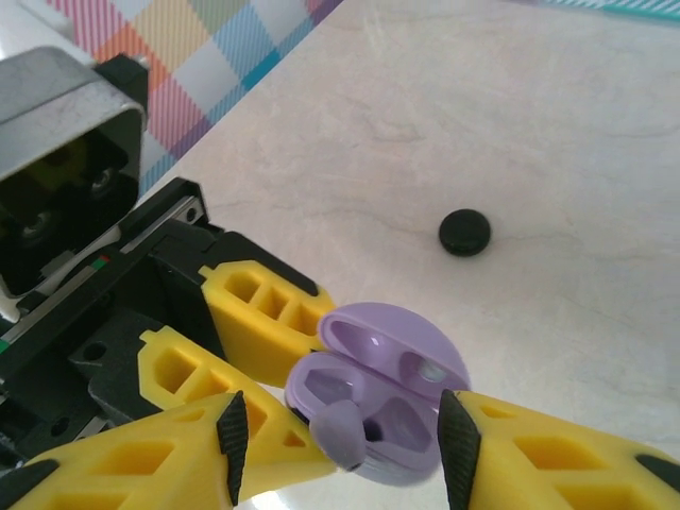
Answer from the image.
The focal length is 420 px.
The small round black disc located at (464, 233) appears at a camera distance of 391 mm.
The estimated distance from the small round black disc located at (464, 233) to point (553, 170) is 114 mm.
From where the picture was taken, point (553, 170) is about 410 mm away.
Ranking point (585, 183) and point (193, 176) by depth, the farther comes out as point (193, 176).
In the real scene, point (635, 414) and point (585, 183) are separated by 207 mm, point to point.
